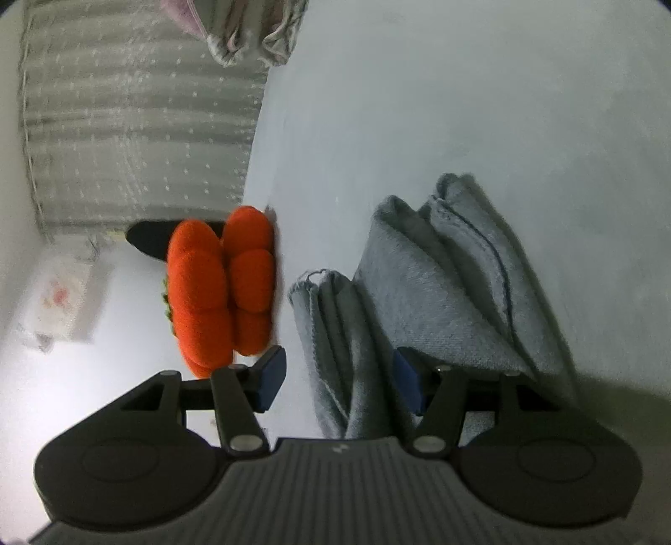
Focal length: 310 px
* **the orange plush at pixel 222,285–the spot at 126,354 distance:** 1.68 m.
* **Distance (the spot at 147,192, the spot at 99,244):** 0.65 m.
* **straight-line distance the spot at 176,250 to the spot at 79,306:** 1.86 m.
* **dist the spot at 76,244 to the spot at 245,260:** 2.46 m.
* **excess range of the spot at 126,354 relative to the orange plush at pixel 222,285:** 1.09 m.
* **lens-to-spot at 79,306 distance:** 1.63 m.
* **depth diff the spot at 99,244 - the spot at 245,260:** 1.46 m.
* **the spot at 176,250 observed depth:** 0.57 m.
